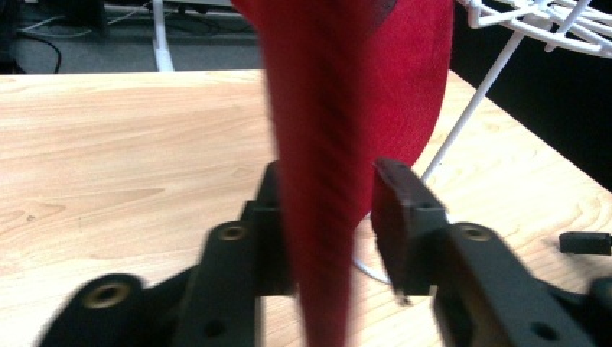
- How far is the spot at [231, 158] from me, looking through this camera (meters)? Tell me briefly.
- In this image, the depth of the spot at [231, 158] is roughly 0.316 m.
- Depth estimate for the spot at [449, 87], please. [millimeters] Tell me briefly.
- From the lens, the spot at [449, 87] is about 559 mm away.
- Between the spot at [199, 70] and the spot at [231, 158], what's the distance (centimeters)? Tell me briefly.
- The distance of the spot at [199, 70] from the spot at [231, 158] is about 128.1 cm.
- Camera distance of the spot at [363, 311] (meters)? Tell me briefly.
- In camera coordinates, the spot at [363, 311] has a depth of 0.236 m.
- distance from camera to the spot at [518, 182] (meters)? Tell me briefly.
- The spot at [518, 182] appears at a camera distance of 0.401 m.
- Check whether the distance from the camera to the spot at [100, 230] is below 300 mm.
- yes
